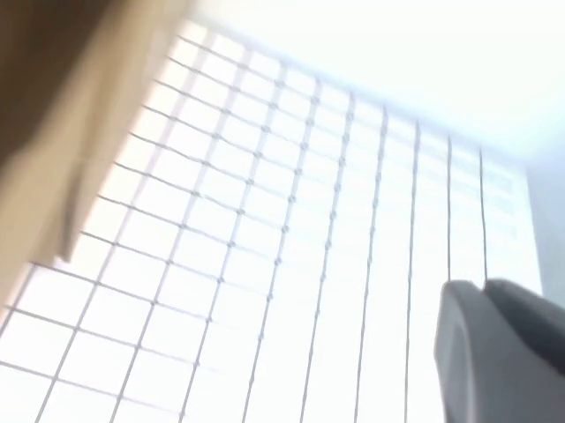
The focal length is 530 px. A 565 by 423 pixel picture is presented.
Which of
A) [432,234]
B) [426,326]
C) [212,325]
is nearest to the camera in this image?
[212,325]

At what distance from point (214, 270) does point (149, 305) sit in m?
0.065

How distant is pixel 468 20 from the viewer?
575 millimetres

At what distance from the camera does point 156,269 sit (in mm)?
458

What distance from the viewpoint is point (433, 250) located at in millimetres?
576

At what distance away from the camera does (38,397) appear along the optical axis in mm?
380

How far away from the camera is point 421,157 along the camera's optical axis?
2.137ft

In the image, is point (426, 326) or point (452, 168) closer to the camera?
point (426, 326)

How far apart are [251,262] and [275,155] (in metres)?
0.136

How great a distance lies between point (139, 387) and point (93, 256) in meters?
0.115

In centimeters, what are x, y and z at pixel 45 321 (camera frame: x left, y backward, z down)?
(17.4, -40.8, 7.9)

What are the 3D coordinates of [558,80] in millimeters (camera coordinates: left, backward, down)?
(-323, -615, -158)

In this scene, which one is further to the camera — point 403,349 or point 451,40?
point 451,40

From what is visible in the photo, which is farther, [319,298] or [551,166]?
[551,166]

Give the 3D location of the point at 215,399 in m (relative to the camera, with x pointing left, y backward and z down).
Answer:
(0.047, -0.418, 0.142)

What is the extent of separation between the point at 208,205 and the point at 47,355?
191 mm

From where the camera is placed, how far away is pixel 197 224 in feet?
1.621

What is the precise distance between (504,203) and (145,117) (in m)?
0.436

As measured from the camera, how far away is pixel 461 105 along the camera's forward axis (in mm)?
665

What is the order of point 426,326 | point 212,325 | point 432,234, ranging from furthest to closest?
point 432,234
point 426,326
point 212,325

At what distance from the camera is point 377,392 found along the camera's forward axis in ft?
1.531

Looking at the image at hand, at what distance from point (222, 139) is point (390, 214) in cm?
20.0

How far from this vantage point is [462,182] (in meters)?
0.651
